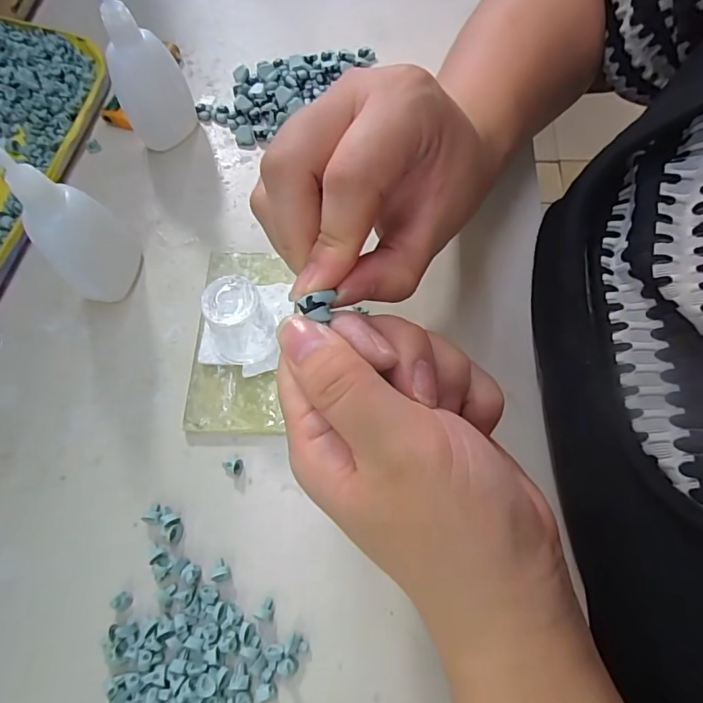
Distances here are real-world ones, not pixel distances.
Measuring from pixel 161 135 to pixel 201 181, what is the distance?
0.140 ft

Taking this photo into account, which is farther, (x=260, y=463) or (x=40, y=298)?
(x=40, y=298)

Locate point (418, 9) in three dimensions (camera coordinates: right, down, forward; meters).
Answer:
(0.053, -0.273, 0.359)

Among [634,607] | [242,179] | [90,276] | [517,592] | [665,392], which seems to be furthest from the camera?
[242,179]

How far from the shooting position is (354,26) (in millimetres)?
352

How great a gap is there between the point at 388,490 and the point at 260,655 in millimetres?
124

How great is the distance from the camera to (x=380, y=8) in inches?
14.28

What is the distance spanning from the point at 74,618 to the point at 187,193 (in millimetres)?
241

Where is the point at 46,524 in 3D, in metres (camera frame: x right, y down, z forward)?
(-0.148, 0.084, 0.218)

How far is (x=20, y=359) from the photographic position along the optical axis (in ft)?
0.815

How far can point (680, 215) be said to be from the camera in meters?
0.173

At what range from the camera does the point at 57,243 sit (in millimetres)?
220

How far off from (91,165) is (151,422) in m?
0.189

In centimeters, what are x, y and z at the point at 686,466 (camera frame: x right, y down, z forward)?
(11.5, 3.9, 15.4)

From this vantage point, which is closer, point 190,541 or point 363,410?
point 363,410

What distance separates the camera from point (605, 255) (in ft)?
0.638

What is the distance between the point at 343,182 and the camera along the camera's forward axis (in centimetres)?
13.0

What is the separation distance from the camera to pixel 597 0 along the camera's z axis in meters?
0.246

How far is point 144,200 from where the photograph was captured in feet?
0.955

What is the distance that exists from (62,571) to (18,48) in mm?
348

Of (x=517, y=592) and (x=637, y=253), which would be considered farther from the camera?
(x=637, y=253)

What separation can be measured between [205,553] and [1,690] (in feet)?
0.338

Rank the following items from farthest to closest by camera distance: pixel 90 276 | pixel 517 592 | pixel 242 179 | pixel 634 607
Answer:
pixel 242 179 → pixel 90 276 → pixel 634 607 → pixel 517 592
